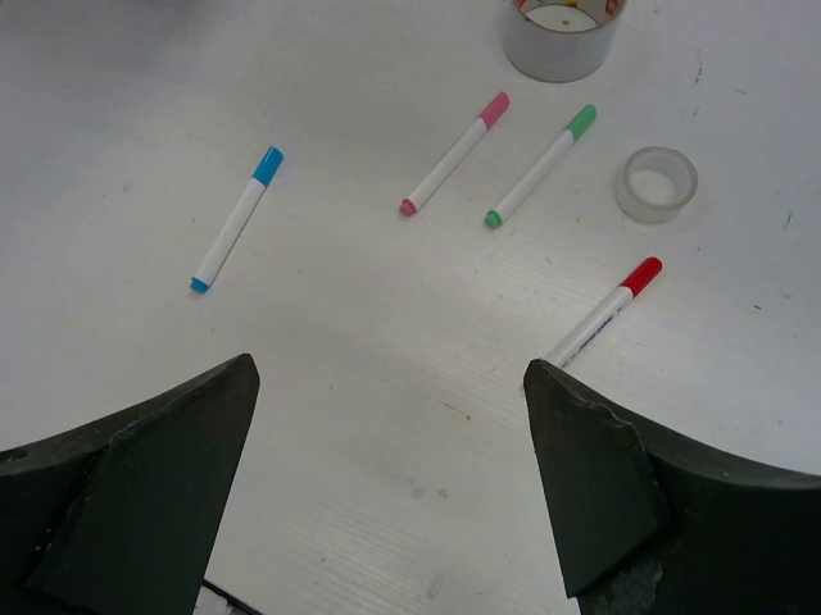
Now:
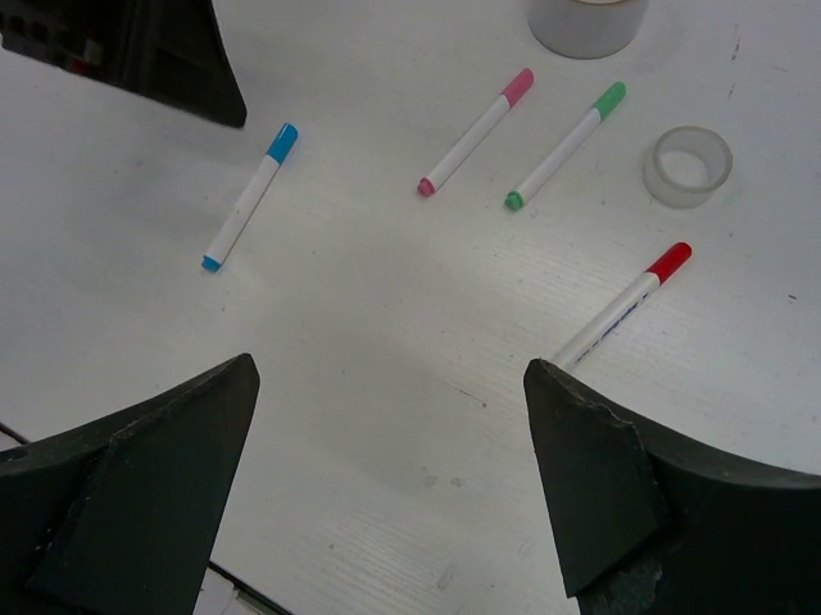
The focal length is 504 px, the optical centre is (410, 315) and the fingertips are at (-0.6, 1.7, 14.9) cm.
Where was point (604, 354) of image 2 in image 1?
[582, 366]
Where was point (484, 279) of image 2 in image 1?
[465, 296]
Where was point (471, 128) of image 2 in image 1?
[450, 150]
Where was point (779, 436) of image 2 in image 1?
[748, 439]
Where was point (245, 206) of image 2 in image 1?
[232, 229]
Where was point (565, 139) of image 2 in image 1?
[540, 159]
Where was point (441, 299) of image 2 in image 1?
[425, 315]
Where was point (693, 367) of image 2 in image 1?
[666, 376]
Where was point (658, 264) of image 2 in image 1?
[631, 278]
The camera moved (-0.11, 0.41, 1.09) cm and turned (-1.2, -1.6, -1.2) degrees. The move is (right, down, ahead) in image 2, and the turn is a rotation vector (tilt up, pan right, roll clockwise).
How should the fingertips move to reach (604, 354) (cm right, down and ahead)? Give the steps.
In image 1: (582, 366)
Lens distortion: small
With the camera's turn undone = (582, 366) rotated by (1.2, 1.6, 1.2) degrees = (596, 360)
Parallax in x = 596 - 604 = -8 px, too small to triangulate
Depth ≈ 30.7 cm
Right of the camera = (x - centre x) · depth / focal length = (604 - 410) · 30.7 / 504 = 11.8 cm
Down from the camera = (y - centre y) · depth / focal length = (354 - 315) · 30.7 / 504 = 2.4 cm
From the fingertips = (right, down, depth) - fingertips = (11.8, 2.4, 30.7) - (-0.6, 1.7, 14.9) = (12.4, 0.7, 15.8) cm
Between the fingers? no
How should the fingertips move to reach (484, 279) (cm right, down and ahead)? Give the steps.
In image 1: (465, 296)
Lens distortion: small
With the camera's turn undone = (465, 296) rotated by (1.2, 1.6, 1.2) degrees = (480, 287)
Parallax in y = 287 - 279 = 8 px, too small to triangulate
Depth ≈ 32.8 cm
Right of the camera = (x - centre x) · depth / focal length = (484 - 410) · 32.8 / 504 = 4.8 cm
Down from the camera = (y - centre y) · depth / focal length = (279 - 315) · 32.8 / 504 = -2.3 cm
From the fingertips = (right, down, depth) - fingertips = (4.8, -2.3, 32.8) - (-0.6, 1.7, 14.9) = (5.4, -4.0, 17.9) cm
Between the fingers? no
